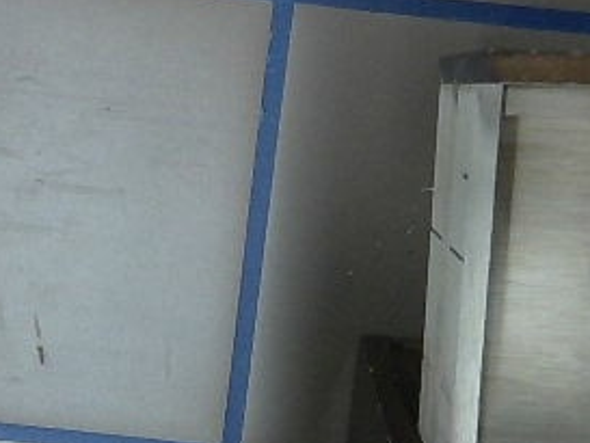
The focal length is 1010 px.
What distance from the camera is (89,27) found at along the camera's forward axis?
18.73 inches

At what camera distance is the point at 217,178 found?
1.614 feet

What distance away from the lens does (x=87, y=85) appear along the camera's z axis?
1.579 feet

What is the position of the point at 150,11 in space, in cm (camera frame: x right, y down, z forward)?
(-6.8, -9.9, 47.5)

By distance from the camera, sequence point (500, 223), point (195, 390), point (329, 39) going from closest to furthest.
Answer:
1. point (500, 223)
2. point (329, 39)
3. point (195, 390)

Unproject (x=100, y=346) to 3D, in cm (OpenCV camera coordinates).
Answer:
(-9.9, 6.4, 50.8)

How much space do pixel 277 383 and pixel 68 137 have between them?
0.162 m

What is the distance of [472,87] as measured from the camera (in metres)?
0.334

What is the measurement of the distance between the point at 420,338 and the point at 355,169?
0.301ft

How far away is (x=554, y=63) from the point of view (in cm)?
29.2

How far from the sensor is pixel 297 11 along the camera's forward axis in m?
0.477

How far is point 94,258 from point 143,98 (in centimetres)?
8.4

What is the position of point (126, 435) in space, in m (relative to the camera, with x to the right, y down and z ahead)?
(-0.087, 0.111, 0.518)

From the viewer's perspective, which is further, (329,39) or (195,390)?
(195,390)

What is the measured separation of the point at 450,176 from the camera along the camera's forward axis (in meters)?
0.386

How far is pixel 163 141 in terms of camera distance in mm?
488

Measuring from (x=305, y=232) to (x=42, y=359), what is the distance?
0.489ft

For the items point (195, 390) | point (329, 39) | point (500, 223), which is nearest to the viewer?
point (500, 223)

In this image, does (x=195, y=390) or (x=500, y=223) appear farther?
(x=195, y=390)

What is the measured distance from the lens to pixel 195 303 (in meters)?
0.505

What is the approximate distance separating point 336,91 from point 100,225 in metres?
0.132
